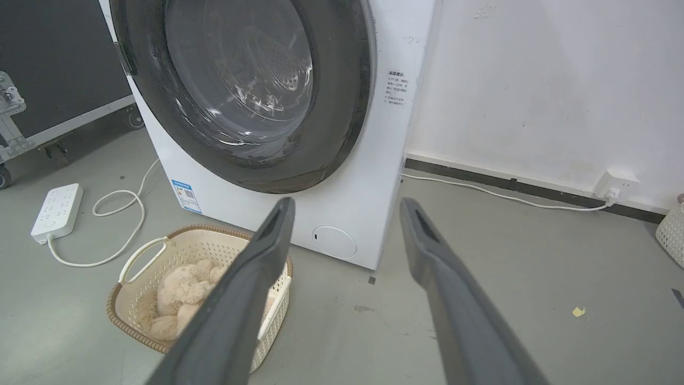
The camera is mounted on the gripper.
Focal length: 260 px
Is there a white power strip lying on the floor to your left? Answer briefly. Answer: Yes, there is.
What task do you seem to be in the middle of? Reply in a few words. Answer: Probably loading or unloading laundry
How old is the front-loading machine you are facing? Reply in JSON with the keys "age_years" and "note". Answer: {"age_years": null, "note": "The machine's age can't be told from the photo."}
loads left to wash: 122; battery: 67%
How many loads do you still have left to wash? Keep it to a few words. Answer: 122 loads
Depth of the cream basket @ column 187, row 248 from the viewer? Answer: The depth is 23.1 in.
